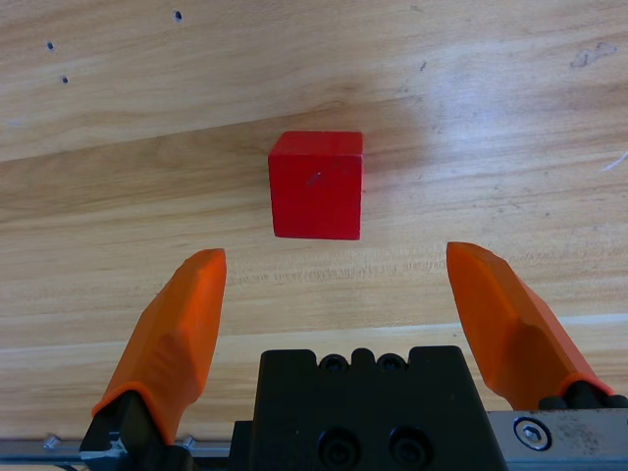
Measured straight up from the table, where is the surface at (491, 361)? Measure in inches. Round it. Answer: 4
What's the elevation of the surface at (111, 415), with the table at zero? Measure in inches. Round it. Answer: 6
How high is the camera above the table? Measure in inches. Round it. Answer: 8
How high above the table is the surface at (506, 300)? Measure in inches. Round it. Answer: 4
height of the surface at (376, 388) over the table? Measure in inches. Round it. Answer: 6
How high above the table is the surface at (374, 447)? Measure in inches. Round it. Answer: 6
